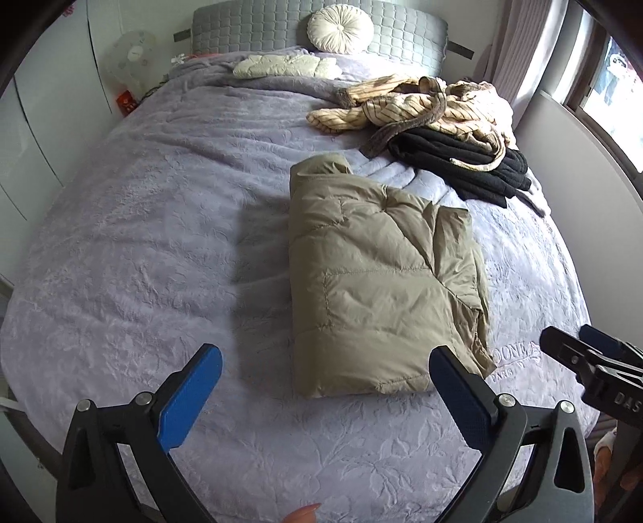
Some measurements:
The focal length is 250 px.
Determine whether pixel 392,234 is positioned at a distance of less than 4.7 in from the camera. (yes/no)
no
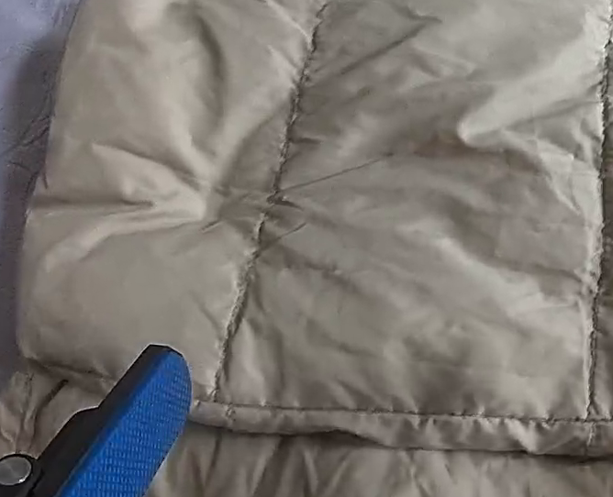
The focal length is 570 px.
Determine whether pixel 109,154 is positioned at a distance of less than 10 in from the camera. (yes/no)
yes
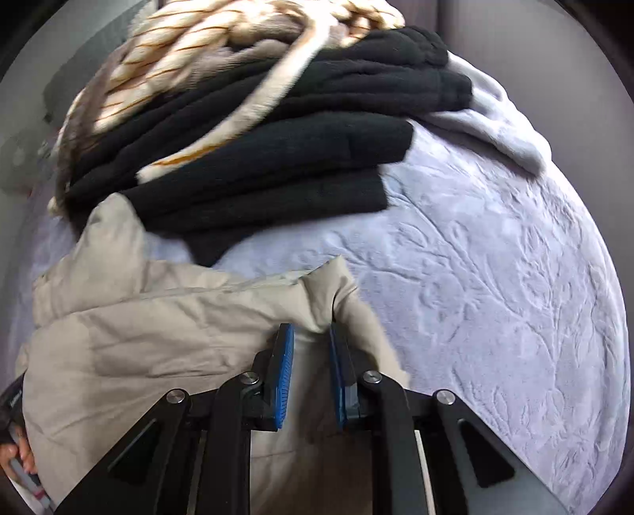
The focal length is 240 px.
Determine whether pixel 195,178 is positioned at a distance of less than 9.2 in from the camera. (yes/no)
yes
